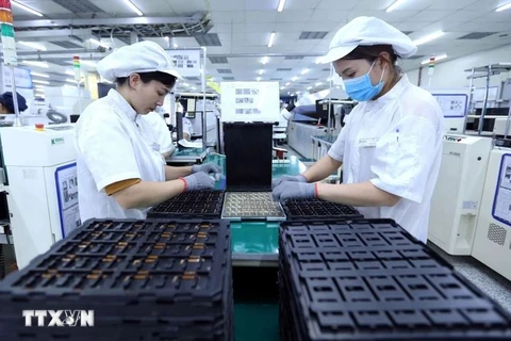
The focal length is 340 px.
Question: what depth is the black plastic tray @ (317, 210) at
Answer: 1.263 metres

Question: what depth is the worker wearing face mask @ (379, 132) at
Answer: 1.290 metres

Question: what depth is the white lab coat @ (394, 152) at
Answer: 1.143 metres

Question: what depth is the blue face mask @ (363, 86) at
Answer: 1.293 metres

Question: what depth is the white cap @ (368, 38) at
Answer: 1.170 metres

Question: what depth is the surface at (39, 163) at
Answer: 1.805 metres

